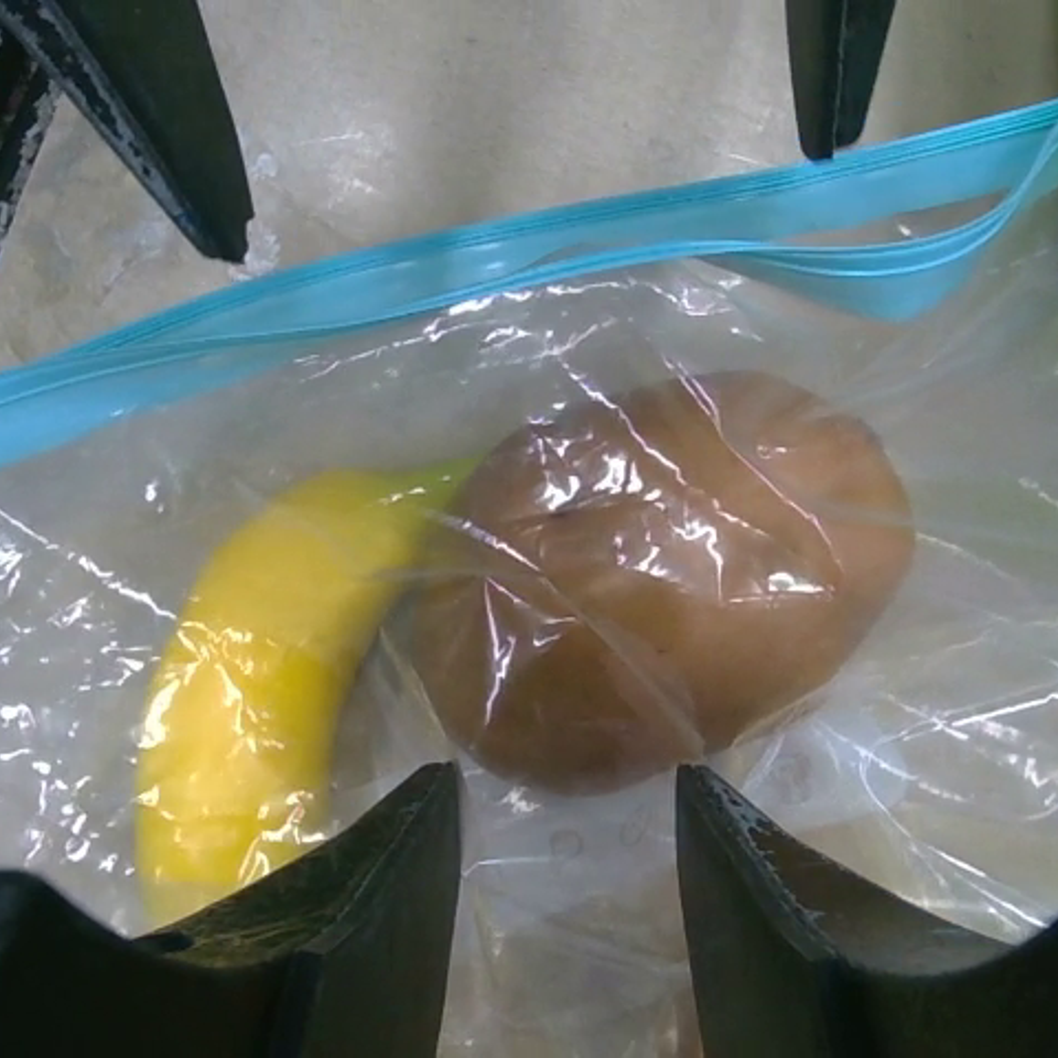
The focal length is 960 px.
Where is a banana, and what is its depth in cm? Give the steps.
Location: (296, 585)
Opposite edges: (173, 640), (339, 706)
Size in pixels = √((339 − 173)² + (706 − 640)²) = 179 px
Real size ≈ 3.1 cm
Distance from the camera = focal length × real size / size in pixels = 960 × 3.1 / 179 = 16.6 cm
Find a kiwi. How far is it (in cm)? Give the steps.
Location: (673, 549)
Opposite edges: (426, 686), (885, 456)
Size in pixels = √((885 − 426)² + (686 − 456)²) = 513 px
Real size ≈ 9.1 cm
Distance from the camera = focal length × real size / size in pixels = 960 × 9.1 / 513 = 17.0 cm
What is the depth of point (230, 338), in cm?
18.0
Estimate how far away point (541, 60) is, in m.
0.211
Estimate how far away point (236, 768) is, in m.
0.167
